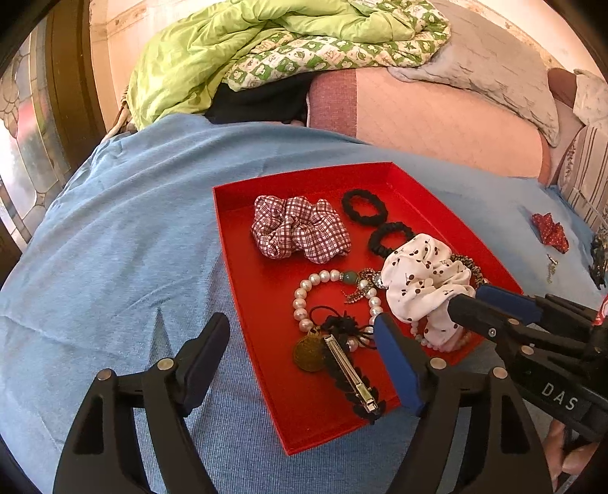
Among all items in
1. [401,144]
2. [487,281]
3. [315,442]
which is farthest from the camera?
[401,144]

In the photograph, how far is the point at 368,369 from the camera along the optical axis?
0.463ft

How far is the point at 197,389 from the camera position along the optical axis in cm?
6.8

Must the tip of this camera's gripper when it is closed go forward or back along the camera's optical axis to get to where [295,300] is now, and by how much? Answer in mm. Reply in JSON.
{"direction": "forward", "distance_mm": 38}

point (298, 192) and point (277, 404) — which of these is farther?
point (298, 192)

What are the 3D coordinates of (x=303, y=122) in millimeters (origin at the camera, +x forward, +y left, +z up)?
(504, -1, 320)

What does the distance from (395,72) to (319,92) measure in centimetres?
18.5

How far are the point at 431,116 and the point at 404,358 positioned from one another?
541 millimetres

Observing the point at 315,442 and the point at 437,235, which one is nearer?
the point at 315,442

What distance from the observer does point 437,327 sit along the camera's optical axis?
5.47 inches

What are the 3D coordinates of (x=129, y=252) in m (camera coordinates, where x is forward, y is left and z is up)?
(0.200, 0.186, 0.002)

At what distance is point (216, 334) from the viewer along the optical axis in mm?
90

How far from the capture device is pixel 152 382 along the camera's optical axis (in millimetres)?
58

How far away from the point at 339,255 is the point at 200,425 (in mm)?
178

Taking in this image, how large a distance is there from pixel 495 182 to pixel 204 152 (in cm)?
59.5

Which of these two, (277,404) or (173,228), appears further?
(173,228)

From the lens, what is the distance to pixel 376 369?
0.141m

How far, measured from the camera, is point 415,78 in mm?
363

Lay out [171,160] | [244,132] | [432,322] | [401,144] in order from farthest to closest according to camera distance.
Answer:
[401,144]
[244,132]
[171,160]
[432,322]

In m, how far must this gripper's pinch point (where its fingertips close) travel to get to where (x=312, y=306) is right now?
0.045

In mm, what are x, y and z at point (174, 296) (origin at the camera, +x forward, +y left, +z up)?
(174, 108, -36)

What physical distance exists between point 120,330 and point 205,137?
33.4 cm

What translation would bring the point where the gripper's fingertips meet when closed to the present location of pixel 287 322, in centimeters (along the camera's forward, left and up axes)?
(3.4, 1.1, -1.5)

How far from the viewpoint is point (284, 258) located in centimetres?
20.5

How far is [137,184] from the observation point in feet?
0.899

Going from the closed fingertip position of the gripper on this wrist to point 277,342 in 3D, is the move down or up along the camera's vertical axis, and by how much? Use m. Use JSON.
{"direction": "down", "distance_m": 0.027}

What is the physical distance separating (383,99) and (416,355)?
1.670ft
